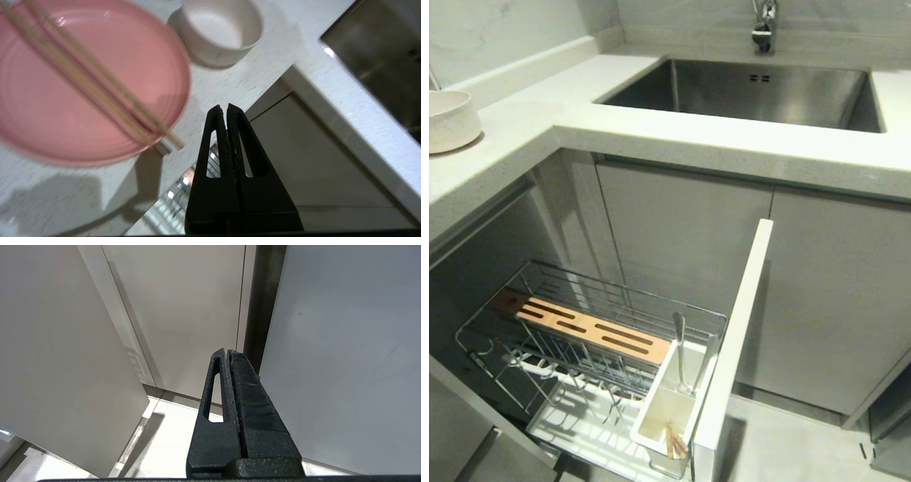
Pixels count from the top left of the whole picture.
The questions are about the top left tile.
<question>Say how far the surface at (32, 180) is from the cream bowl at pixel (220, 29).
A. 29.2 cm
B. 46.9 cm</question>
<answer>A</answer>
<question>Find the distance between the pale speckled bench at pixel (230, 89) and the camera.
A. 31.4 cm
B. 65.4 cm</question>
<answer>A</answer>
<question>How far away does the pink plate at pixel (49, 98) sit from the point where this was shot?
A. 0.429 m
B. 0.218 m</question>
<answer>B</answer>
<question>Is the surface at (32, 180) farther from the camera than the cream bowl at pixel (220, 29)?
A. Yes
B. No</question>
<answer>B</answer>
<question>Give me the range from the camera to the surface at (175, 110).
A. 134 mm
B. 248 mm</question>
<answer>B</answer>
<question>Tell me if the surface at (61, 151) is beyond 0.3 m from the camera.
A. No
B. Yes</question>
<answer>A</answer>
